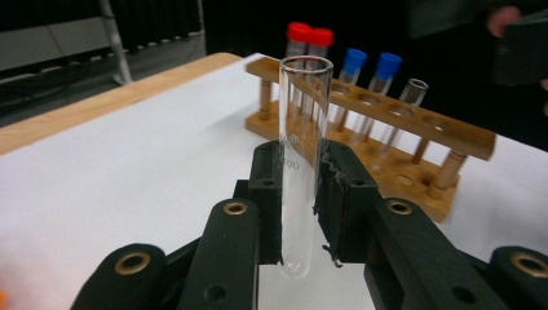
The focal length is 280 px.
In the image, is the wooden rack located at (414, 180) down or up with respect to the blue stopper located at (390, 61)? Down
In this wrist photo, which way must the blue stopper be shifted sideways to sit at the horizontal centre? Left
Is the width of the blue stopper under 1.6 inches? Yes
